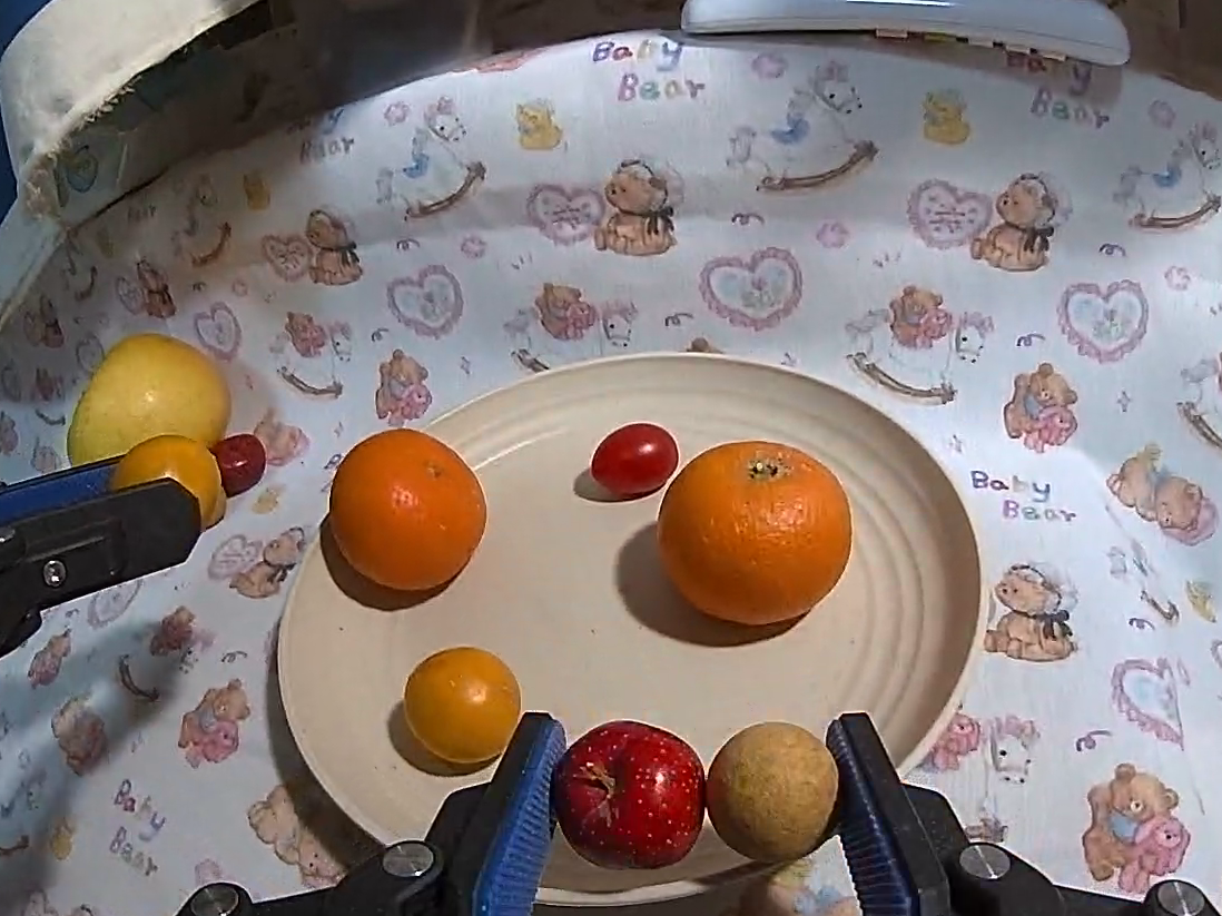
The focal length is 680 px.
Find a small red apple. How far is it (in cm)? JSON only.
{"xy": [628, 794], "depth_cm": 10.1}
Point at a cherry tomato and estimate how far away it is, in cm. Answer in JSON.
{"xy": [632, 459], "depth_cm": 21.5}
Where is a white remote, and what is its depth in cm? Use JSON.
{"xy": [899, 13], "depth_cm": 14.5}
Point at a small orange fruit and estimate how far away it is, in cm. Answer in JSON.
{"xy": [463, 702], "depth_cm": 14.5}
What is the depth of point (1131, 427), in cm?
21.9
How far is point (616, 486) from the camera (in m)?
0.218
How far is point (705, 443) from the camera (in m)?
0.234
